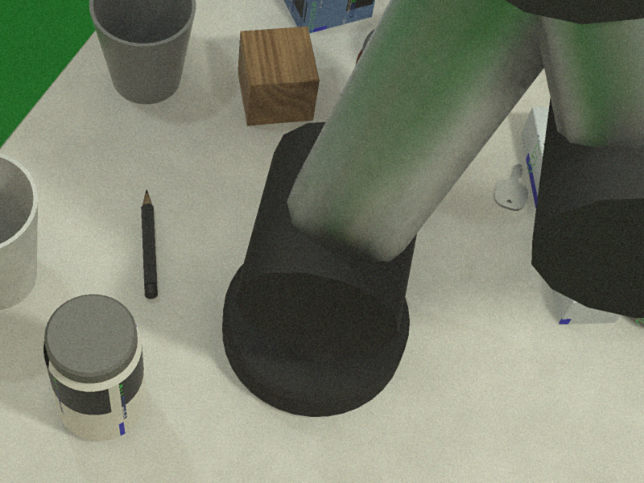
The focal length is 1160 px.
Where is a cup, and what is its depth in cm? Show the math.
Position in the image: (144, 62)
Opposite edges: (102, 52), (186, 52)
Span in pixels = 186 - 102 = 84 px
Real span ≈ 6.6 cm
Distance = focal length * real span / span in pixels = 1160 * 6.6 / 84 = 91.1 cm
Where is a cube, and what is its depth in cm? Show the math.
Position in the image: (278, 76)
Opposite edges: (274, 29), (282, 122)
Span in pixels = sqrt((282 - 274)^2 + (122 - 29)^2) = 93 px
Real span ≈ 7.8 cm
Distance = focal length * real span / span in pixels = 1160 * 7.8 / 93 = 97.3 cm
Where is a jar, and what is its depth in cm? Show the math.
Position in the image: (96, 366)
Opposite edges: (50, 379), (142, 355)
Span in pixels = sqrt((142 - 50)^2 + (379 - 355)^2) = 95 px
Real span ≈ 6.0 cm
Distance = focal length * real span / span in pixels = 1160 * 6.0 / 95 = 73.3 cm
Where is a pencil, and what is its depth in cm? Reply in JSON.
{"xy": [149, 248], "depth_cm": 89.9}
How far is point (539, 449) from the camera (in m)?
0.859
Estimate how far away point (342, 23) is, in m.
1.040
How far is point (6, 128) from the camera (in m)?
1.678
